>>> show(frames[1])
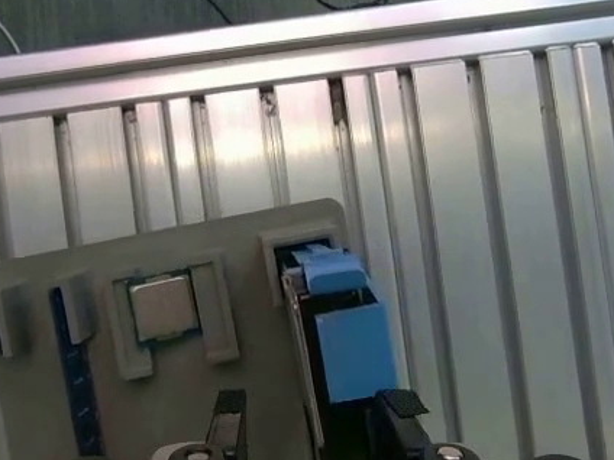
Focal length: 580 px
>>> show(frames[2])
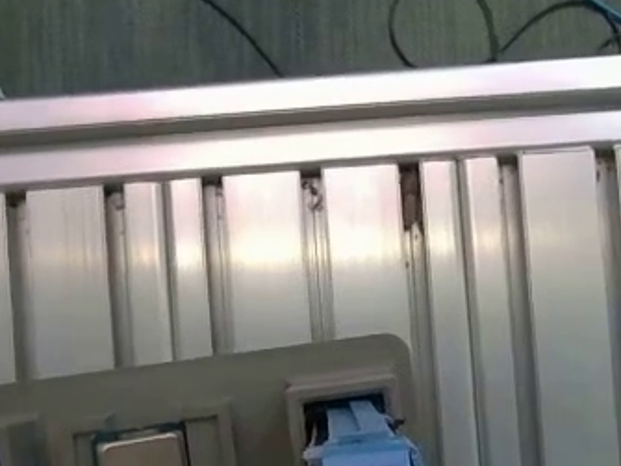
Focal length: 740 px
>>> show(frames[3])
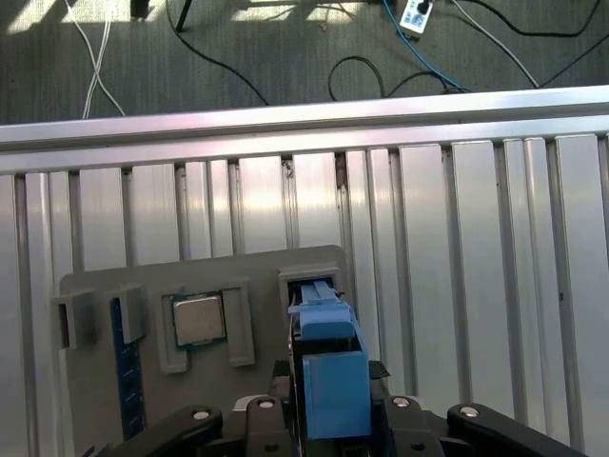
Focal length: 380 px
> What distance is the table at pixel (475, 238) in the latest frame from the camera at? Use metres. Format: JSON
{"answer_m": 0.281}
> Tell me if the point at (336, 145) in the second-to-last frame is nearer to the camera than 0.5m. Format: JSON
{"answer": true}
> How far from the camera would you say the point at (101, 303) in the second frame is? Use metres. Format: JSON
{"answer_m": 0.297}
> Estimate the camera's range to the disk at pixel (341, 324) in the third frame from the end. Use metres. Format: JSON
{"answer_m": 0.170}
